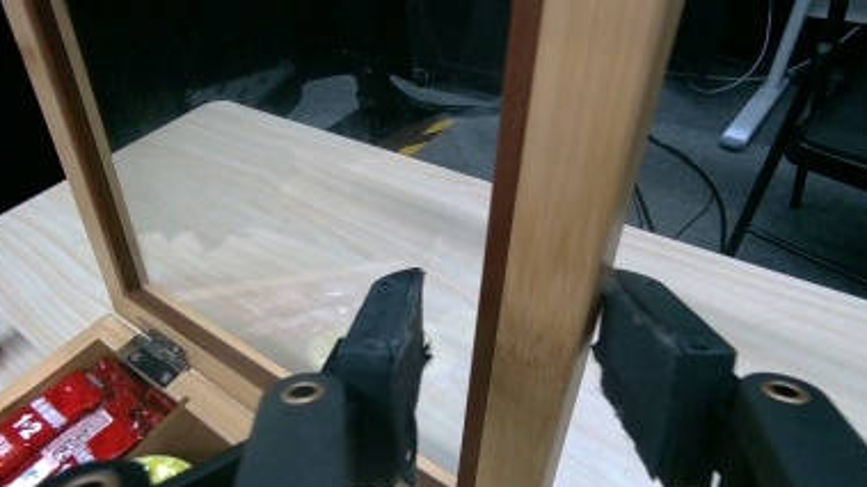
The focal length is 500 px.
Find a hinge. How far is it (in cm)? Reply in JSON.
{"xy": [156, 360], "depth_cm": 22.5}
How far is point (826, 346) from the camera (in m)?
0.282
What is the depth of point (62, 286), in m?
0.372
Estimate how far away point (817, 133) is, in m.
0.797
